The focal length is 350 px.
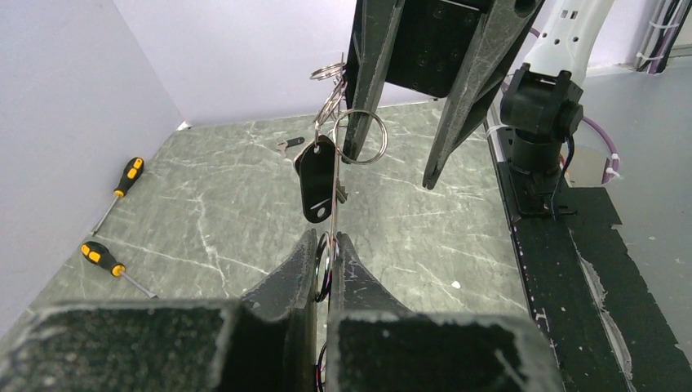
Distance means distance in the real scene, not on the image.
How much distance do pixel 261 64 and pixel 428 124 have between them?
389mm

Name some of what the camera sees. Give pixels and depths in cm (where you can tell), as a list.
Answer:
- keyring (336, 191)
- black-headed key (316, 178): 14.9 cm
- small split ring (359, 137)

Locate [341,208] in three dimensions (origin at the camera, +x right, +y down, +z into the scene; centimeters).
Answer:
(-0.4, 1.6, 54.5)

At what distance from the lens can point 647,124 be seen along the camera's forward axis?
1.762 ft

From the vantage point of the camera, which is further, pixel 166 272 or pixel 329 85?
pixel 329 85

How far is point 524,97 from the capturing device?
0.424m

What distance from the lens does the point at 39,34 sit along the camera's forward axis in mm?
571

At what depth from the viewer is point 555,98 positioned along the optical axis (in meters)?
0.401

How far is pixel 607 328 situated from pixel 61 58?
0.876m

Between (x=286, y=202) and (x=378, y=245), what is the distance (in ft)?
0.606

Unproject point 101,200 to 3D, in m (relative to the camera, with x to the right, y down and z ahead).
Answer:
(-0.465, 0.003, 0.664)

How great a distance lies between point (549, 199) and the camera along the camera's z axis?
46.1 cm

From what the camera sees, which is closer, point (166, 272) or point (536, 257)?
point (536, 257)

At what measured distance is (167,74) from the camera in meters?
0.816

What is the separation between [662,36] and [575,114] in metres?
0.382

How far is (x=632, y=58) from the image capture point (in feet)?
2.154

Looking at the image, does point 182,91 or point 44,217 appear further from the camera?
point 182,91

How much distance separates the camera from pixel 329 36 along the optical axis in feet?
2.328
